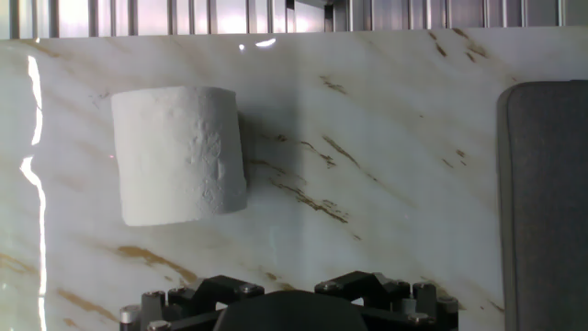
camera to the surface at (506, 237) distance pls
Approx. 41.7 cm.
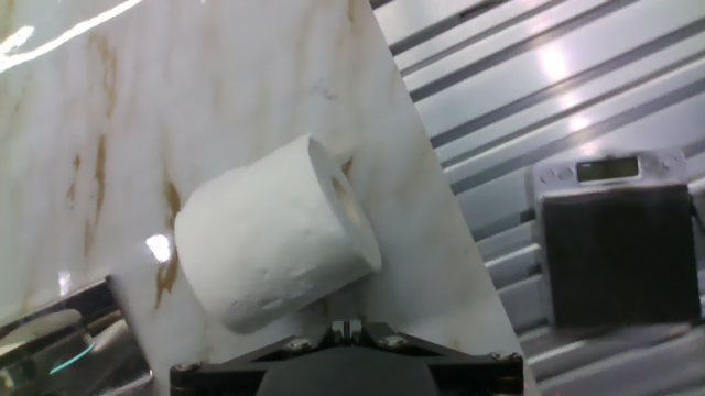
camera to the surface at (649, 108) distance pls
Approx. 36.5 cm.
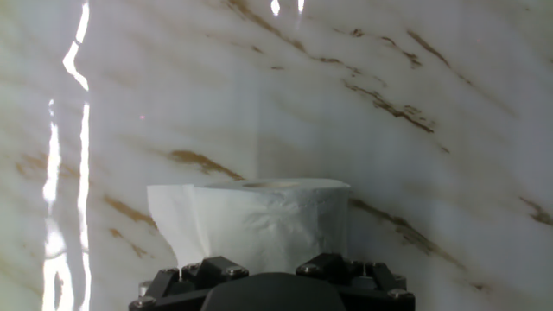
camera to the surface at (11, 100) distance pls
Approx. 36.3 cm.
